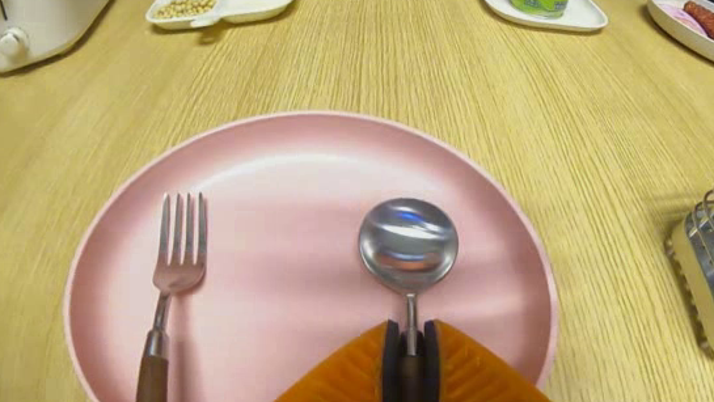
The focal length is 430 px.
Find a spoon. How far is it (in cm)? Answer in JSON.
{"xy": [410, 240], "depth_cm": 17.7}
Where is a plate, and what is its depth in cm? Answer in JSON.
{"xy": [294, 172], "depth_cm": 22.2}
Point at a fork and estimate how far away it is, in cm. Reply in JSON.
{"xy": [177, 273], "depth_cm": 16.7}
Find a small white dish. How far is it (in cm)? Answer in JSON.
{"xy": [586, 17], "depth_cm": 41.5}
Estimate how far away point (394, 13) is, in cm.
39.2
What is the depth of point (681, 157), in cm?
26.5
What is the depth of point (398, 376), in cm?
10.6
